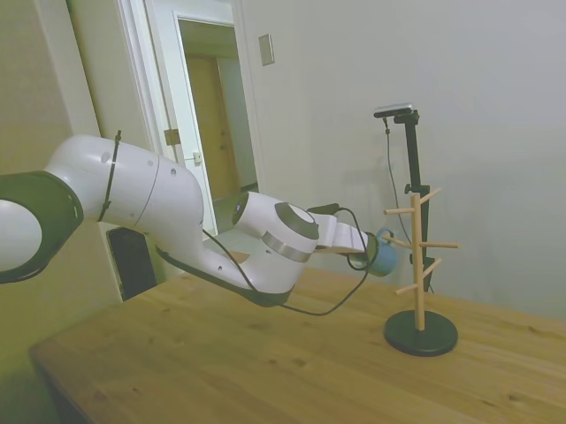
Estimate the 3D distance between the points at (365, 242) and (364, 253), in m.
0.135
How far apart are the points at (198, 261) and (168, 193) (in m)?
0.182
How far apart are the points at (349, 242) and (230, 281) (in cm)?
24.8
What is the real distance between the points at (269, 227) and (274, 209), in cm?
3.6
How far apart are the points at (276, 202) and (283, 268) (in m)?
0.126
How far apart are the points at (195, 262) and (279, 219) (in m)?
0.182
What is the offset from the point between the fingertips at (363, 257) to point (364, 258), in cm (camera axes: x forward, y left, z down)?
-1.0, 0.0, 0.1
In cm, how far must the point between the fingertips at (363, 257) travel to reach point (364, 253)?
1.3
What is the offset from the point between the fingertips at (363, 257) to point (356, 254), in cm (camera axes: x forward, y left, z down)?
-3.2, 2.4, -1.0
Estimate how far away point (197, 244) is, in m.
0.660
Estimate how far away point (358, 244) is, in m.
0.682
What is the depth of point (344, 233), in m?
0.673
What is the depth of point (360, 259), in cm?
80.5
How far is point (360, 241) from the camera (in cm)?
68.4
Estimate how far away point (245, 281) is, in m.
0.643
